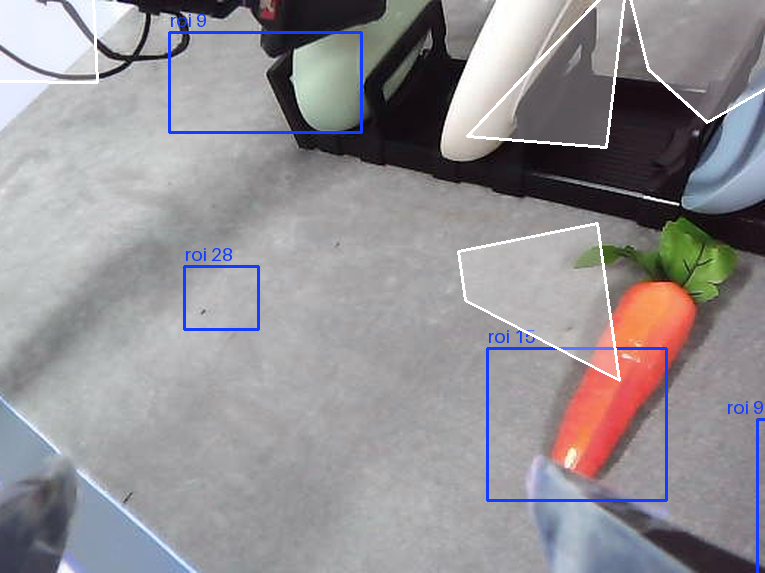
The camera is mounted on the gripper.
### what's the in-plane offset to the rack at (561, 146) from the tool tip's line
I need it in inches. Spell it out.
right: seven inches / up: one inch

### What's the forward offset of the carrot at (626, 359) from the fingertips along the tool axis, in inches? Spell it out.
nine inches

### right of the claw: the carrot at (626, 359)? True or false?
true

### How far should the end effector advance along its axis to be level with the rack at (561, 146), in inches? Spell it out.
fifteen inches

